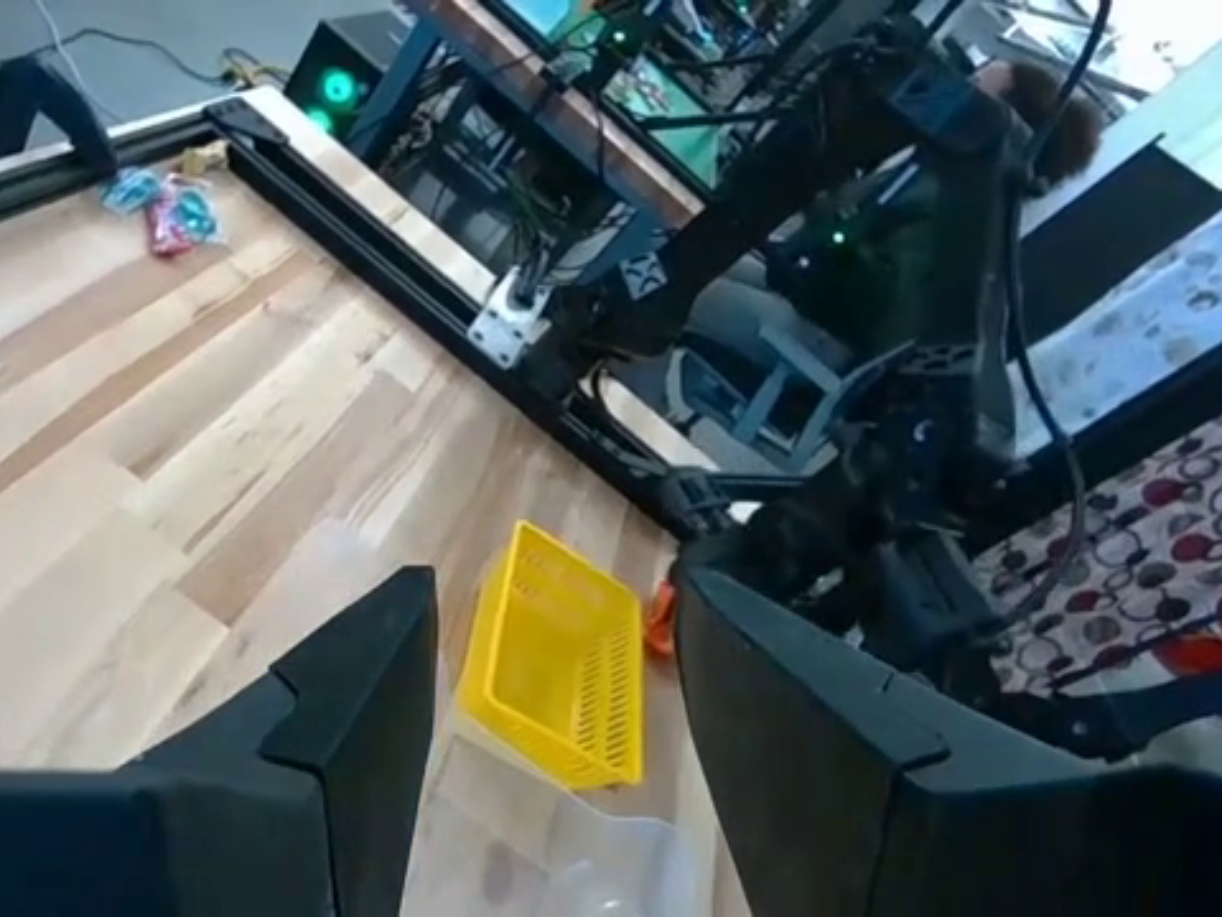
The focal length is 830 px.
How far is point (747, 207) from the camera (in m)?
0.62
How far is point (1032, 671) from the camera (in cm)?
242.9
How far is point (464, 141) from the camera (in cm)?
268.4
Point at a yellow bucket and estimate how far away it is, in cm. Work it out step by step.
Location: (551, 689)
Endpoints: (551, 538), (551, 775)
Size in pixels = 775 - 538 = 237 px
Physical size ≈ 15.8 cm
Depth = focal length · physical size / size in pixels = 830 · 15.8 / 237 = 55.3 cm
